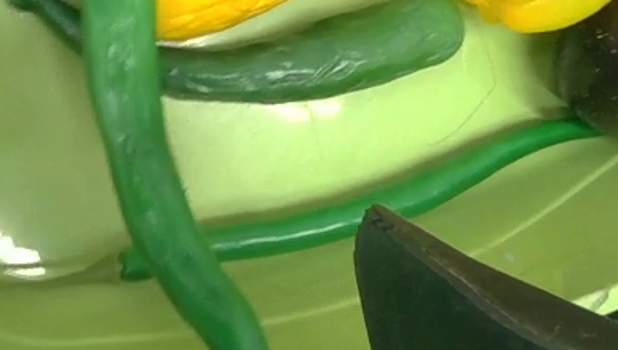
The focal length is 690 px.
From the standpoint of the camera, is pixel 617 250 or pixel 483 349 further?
pixel 617 250

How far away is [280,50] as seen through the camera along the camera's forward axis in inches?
9.40

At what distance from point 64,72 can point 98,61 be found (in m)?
0.056

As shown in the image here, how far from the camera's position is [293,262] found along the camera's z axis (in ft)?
0.887

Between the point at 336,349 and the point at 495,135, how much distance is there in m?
0.123

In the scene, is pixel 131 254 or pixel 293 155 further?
pixel 293 155

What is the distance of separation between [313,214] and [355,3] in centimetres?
8.2

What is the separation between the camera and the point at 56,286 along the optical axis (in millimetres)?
248

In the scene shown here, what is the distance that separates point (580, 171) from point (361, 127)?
0.089 meters

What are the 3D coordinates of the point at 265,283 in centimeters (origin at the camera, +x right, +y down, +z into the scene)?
(-1.7, 4.0, 26.2)

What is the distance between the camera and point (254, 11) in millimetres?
227

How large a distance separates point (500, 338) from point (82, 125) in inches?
7.43

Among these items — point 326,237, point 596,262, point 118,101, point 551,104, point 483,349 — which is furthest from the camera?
point 551,104

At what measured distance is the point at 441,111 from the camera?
0.293 m

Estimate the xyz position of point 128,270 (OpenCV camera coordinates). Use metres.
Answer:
(-0.067, 0.035, 0.250)

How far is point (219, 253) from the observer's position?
0.261 metres

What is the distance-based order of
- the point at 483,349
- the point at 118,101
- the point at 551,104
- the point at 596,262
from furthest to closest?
the point at 551,104
the point at 596,262
the point at 118,101
the point at 483,349

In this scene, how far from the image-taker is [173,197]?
0.643 ft

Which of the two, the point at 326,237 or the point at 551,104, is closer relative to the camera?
the point at 326,237

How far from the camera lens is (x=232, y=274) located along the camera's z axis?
10.44 inches

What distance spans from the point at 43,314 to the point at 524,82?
0.212 m

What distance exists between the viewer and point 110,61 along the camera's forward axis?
0.188 meters

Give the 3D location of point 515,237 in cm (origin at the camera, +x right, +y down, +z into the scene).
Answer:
(7.3, 2.2, 27.3)
